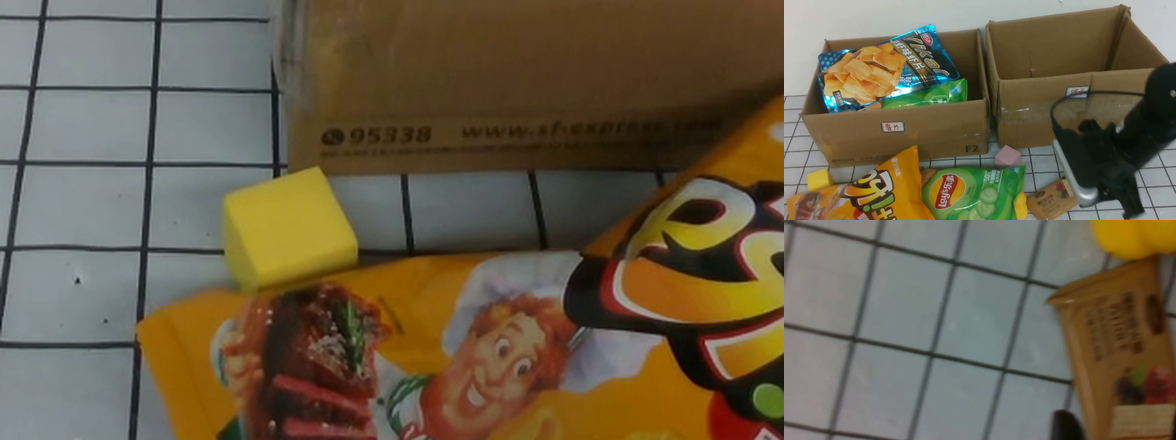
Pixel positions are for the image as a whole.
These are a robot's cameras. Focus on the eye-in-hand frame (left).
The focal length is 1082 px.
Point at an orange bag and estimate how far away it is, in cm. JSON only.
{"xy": [475, 397], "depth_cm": 29.3}
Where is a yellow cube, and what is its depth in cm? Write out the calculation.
Location: (288, 227)
Endpoints: (226, 245), (344, 213)
Apparent size = √((344 - 226)² + (245 - 213)²) = 122 px
Actual size ≈ 4.3 cm
Depth = focal length × actual size / apparent size = 1082 × 4.3 / 122 = 38.1 cm
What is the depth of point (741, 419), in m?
0.268
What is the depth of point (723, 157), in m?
0.322
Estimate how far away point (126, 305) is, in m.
0.388
